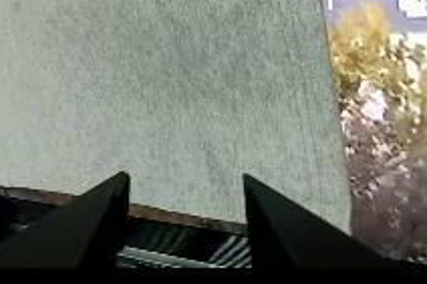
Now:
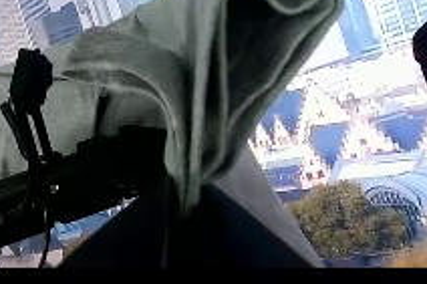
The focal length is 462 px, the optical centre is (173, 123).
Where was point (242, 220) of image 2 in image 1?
on the gripper
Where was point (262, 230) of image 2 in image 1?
on the gripper
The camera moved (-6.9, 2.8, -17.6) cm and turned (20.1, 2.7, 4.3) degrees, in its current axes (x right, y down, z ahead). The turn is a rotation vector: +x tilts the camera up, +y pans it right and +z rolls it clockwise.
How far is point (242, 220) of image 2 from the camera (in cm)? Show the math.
In image 1: it moves with the camera, so can't triangulate
Depth ≈ 14.5 cm
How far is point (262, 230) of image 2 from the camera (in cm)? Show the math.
In image 1: it moves with the camera, so can't triangulate
Depth ≈ 14.0 cm
